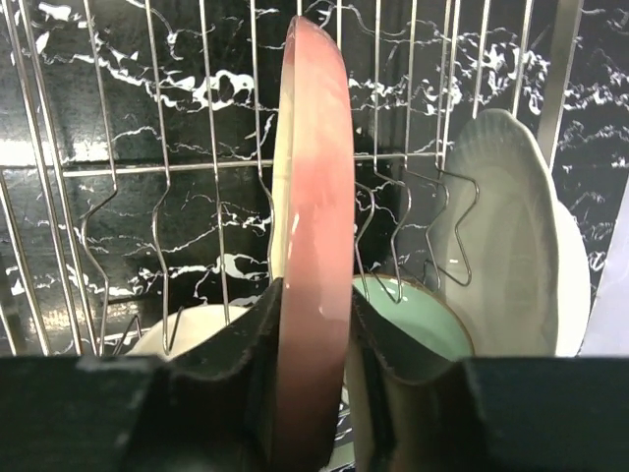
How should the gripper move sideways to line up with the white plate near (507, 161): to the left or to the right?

Right

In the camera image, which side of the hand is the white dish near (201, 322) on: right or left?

Left

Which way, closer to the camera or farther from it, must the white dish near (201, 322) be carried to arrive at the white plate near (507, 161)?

Closer

